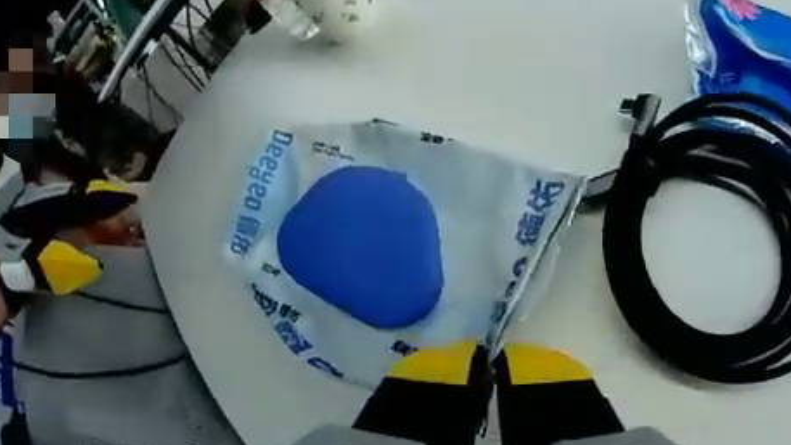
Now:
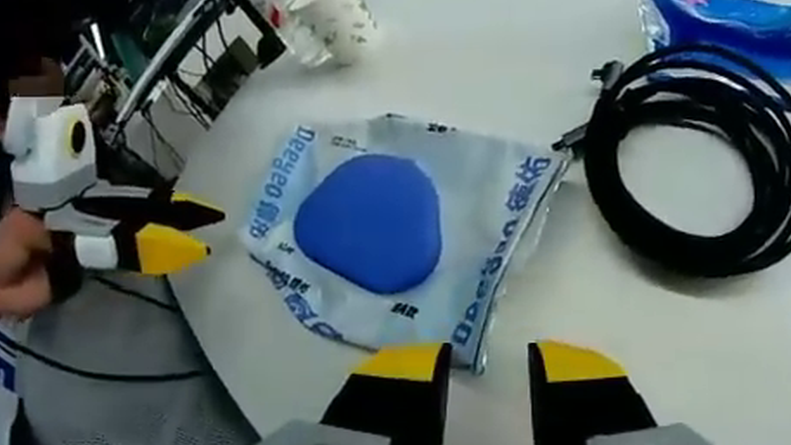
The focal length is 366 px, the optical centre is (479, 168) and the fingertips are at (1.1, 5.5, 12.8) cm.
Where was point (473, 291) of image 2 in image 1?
[481, 336]
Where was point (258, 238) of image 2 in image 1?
[241, 255]
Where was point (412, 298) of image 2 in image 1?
[413, 337]
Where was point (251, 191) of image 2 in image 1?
[230, 201]
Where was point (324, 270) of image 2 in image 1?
[315, 298]
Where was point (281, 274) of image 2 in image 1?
[268, 299]
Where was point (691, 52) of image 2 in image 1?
[742, 102]
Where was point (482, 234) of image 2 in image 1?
[489, 271]
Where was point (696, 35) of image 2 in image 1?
[745, 66]
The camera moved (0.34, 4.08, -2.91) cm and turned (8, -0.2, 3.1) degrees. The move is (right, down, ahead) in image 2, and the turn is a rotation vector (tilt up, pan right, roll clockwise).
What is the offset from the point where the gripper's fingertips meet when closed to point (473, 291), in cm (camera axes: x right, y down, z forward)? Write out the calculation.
In image 1: (481, 336)
Lens distortion: too large to triangulate
Depth by eye ≈ 14.6 cm
Right of the camera ≈ -0.3 cm
Down from the camera ≈ 5.1 cm
Offset = (right, down, depth) - fingertips = (-0.3, 5.1, 14.6) - (1.1, 5.5, 12.8) = (-1.4, -0.4, 1.8) cm
Between the fingers? no
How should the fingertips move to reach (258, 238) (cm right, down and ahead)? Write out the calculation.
In image 1: (241, 255)
Lens distortion: too large to triangulate
Depth by eye ≈ 22.0 cm
Right of the camera ≈ -15.5 cm
Down from the camera ≈ 4.9 cm
Offset = (right, down, depth) - fingertips = (-15.5, 4.9, 22.0) - (1.1, 5.5, 12.8) = (-16.6, -0.6, 9.2) cm
Between the fingers? no
